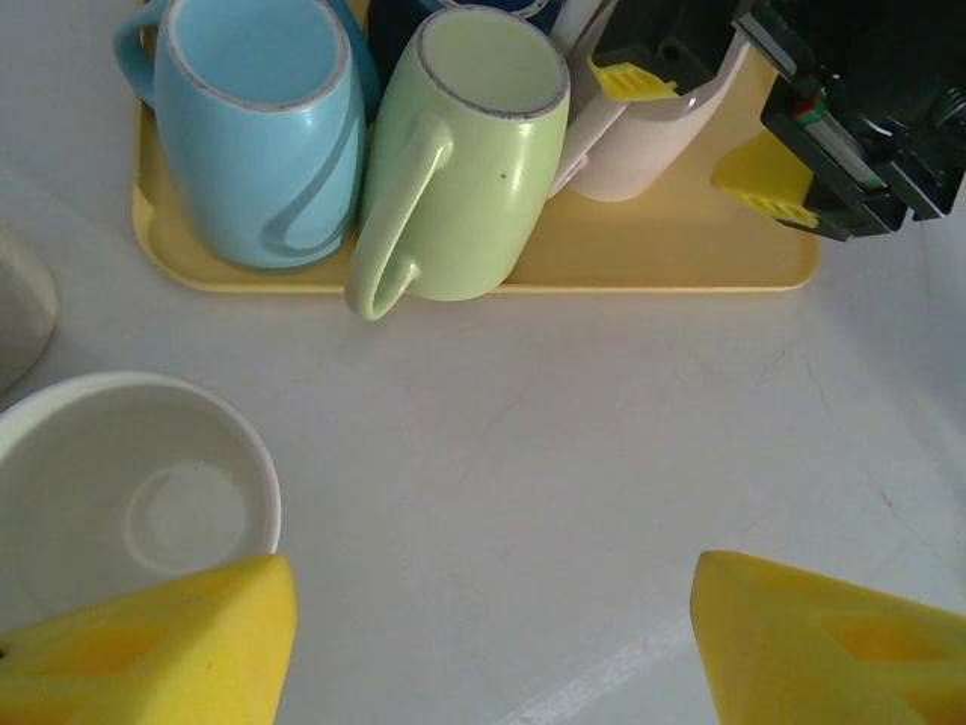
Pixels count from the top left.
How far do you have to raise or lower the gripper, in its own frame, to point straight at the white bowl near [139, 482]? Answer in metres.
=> The gripper should go 0.080 m down.
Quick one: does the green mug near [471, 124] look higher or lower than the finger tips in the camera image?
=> The green mug near [471, 124] is higher in the camera image.
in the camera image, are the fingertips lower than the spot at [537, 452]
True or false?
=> True.
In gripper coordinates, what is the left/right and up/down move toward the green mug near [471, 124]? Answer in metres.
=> Move 0.007 m to the left and 0.057 m up.
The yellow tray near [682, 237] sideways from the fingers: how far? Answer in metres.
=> Something like 0.115 m to the right.
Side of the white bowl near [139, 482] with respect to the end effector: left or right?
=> Left, as far as I can tell.
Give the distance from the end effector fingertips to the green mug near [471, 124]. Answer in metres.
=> Estimated at 0.158 m.
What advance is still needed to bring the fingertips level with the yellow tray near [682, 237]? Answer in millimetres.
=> It's 281 mm.
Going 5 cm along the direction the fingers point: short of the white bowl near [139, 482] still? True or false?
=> true
